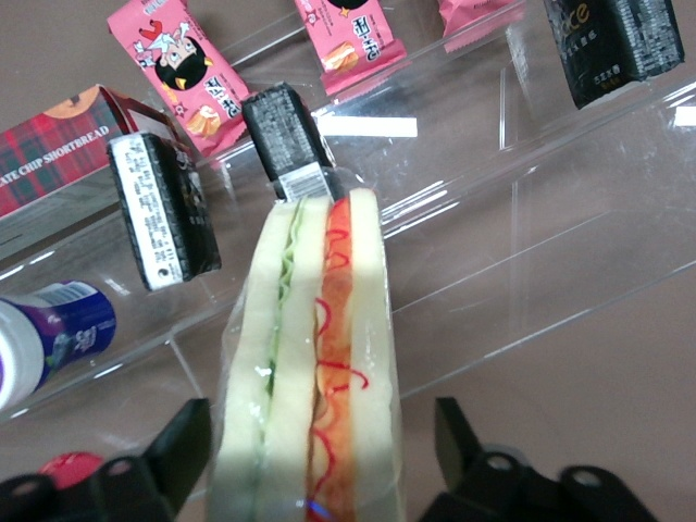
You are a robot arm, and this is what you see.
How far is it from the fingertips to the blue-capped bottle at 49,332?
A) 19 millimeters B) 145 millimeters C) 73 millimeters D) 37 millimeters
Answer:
B
